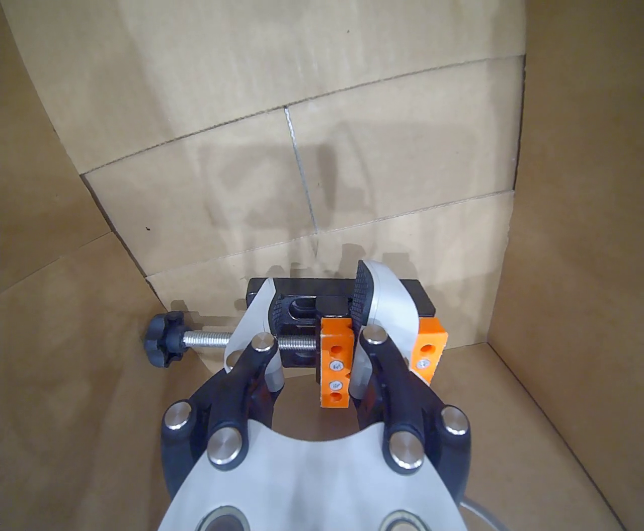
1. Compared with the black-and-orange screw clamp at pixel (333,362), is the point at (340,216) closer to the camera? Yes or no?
No
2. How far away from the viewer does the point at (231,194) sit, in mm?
127 mm
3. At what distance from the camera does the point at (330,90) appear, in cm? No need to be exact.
11 cm
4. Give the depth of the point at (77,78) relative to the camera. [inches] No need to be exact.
4 in
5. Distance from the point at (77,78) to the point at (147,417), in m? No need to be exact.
0.17 m
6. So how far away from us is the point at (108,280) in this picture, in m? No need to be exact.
0.13 m
